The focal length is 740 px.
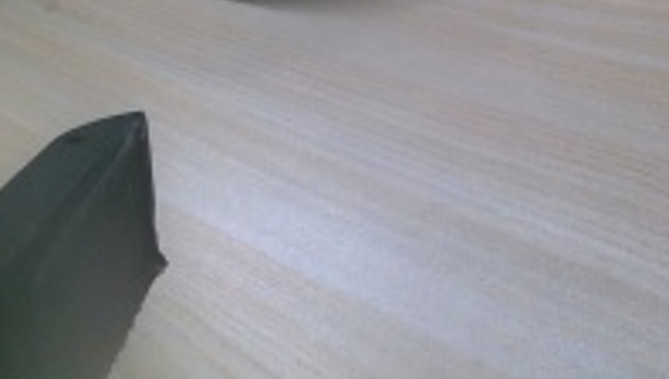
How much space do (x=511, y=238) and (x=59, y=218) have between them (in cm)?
11.0

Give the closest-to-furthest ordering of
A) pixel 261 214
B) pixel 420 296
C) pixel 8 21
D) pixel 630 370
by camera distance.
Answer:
pixel 630 370 → pixel 420 296 → pixel 261 214 → pixel 8 21

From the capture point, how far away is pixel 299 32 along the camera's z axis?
21.4cm

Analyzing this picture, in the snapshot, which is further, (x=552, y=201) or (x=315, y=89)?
(x=315, y=89)

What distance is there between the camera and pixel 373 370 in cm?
15.8

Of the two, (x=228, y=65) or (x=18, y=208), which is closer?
(x=18, y=208)

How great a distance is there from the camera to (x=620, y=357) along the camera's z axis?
0.472 feet

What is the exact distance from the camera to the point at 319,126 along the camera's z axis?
0.194m

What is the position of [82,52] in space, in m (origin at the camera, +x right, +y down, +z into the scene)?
(-0.082, -0.045, 0.239)

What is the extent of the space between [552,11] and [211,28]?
0.103 m

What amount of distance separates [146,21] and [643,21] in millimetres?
151

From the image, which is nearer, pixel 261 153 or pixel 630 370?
pixel 630 370

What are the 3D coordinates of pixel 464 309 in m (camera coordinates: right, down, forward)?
(0.028, 0.025, 0.158)

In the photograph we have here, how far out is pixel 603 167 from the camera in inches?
6.43

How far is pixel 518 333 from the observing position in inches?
6.00

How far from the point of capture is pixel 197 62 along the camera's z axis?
0.722ft

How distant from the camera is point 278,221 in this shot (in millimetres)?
183

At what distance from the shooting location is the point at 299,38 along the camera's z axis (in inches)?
8.35

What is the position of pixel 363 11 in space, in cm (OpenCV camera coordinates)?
(0.8, -5.2, 21.0)

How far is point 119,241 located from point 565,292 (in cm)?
9.8

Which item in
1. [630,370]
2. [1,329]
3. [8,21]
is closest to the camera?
[1,329]

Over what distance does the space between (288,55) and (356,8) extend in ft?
0.080
